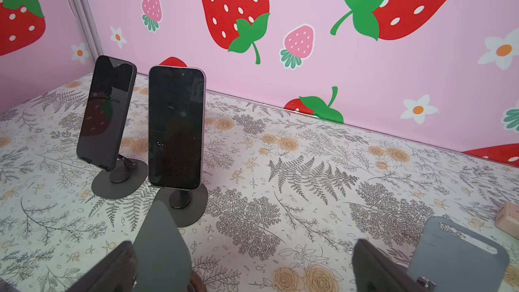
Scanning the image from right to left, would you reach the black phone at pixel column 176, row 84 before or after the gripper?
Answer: After
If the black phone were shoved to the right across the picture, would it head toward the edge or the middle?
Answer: The middle
